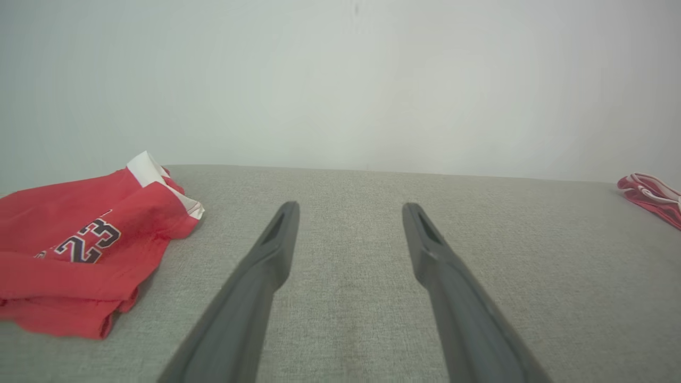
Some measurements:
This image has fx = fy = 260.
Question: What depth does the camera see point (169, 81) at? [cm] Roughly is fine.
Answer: 50 cm.

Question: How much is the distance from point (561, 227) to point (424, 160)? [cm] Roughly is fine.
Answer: 34 cm.

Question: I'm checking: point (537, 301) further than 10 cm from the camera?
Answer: Yes.

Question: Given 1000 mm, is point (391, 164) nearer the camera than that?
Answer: Yes.

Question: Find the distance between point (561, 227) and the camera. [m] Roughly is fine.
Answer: 0.31 m.

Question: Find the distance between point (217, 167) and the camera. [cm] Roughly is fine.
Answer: 41 cm.

